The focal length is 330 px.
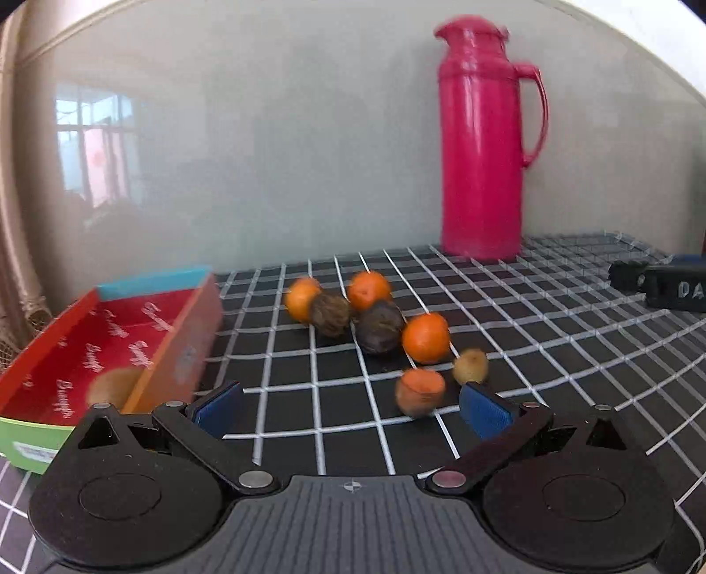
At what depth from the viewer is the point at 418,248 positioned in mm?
530

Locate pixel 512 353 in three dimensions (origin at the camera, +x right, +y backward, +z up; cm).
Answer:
(13.6, -25.8, -4.1)

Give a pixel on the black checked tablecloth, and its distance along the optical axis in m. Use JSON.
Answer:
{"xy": [552, 353], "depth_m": 0.248}

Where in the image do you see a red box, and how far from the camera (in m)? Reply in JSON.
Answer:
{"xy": [106, 336], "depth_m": 0.314}

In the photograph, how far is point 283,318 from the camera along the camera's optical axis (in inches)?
13.53

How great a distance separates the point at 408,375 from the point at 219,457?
6.03 inches

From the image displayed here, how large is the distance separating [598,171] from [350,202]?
57.4cm

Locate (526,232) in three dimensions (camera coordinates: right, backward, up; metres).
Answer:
(0.342, -0.578, 0.143)

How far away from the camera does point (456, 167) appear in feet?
1.43

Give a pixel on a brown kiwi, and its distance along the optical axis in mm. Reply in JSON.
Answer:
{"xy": [116, 389], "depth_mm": 160}

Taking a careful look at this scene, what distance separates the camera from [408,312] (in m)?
0.34

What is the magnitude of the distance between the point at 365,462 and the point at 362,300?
0.17m

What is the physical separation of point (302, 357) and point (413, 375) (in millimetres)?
110

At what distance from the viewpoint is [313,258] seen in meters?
0.54

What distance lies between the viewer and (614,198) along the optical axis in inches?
22.68

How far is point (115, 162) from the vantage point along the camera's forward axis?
412 millimetres

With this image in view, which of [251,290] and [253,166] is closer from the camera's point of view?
[251,290]

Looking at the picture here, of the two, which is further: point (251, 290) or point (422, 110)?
point (422, 110)

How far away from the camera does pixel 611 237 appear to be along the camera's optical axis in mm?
556

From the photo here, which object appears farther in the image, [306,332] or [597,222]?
[597,222]

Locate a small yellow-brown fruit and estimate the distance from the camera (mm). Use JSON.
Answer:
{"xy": [471, 367], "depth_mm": 217}
